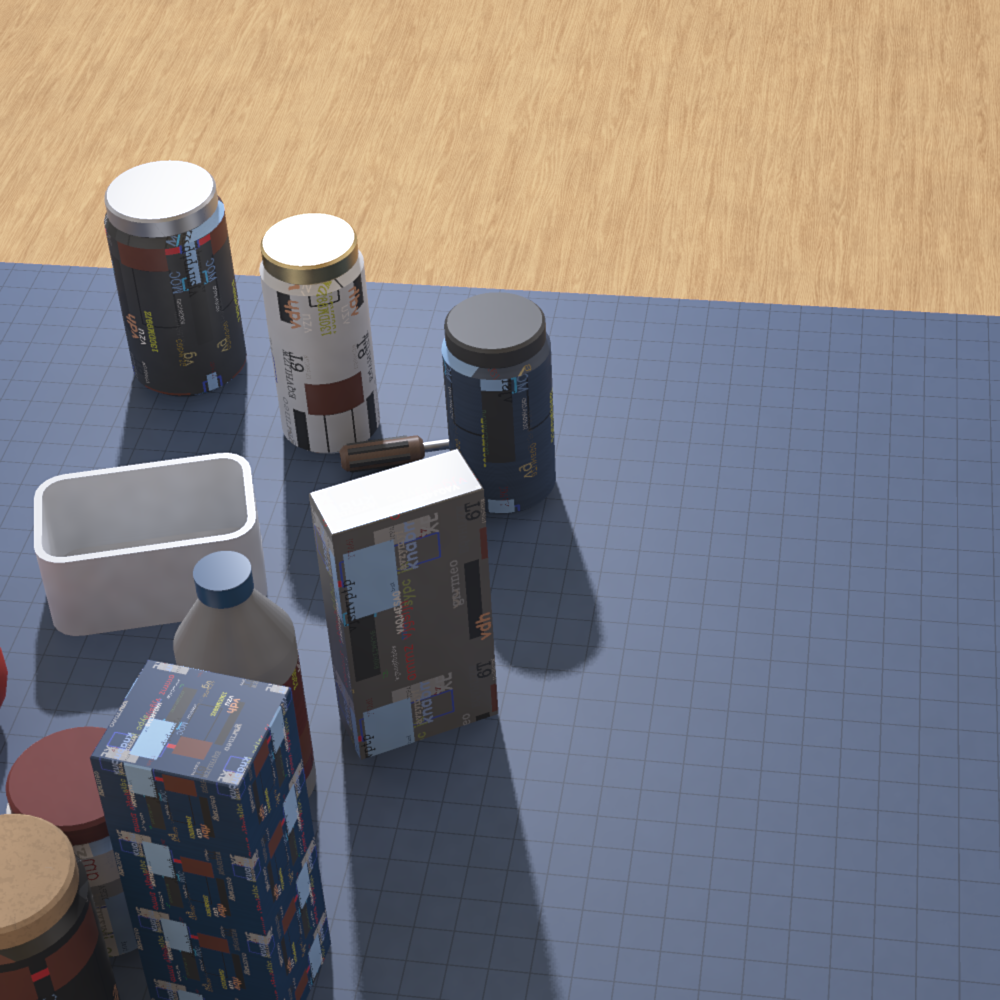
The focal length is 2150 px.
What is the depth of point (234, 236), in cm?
288.6
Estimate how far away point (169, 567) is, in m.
1.29
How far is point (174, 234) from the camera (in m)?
1.40
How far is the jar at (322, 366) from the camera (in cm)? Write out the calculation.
Physical size ≈ 16.0 cm
Edge pixels: (305, 214), (332, 453)
Size in pixels = sqrt((332 - 305)^2 + (453 - 214)^2) = 241 px
Depth = focal length * physical size / size in pixels = 2150 * 16.0 / 241 = 142.7 cm
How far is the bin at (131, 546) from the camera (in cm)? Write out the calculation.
Physical size ≈ 13.2 cm
Edge pixels: (37, 560), (259, 528)
Size in pixels = sqrt((259 - 37)^2 + (560 - 528)^2) = 224 px
Depth = focal length * physical size / size in pixels = 2150 * 13.2 / 224 = 126.7 cm
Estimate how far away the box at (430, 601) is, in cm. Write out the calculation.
Physical size ≈ 9.0 cm
Edge pixels: (326, 615), (490, 593)
Size in pixels = sqrt((490 - 326)^2 + (615 - 593)^2) = 165 px
Depth = focal length * physical size / size in pixels = 2150 * 9.0 / 165 = 117.3 cm
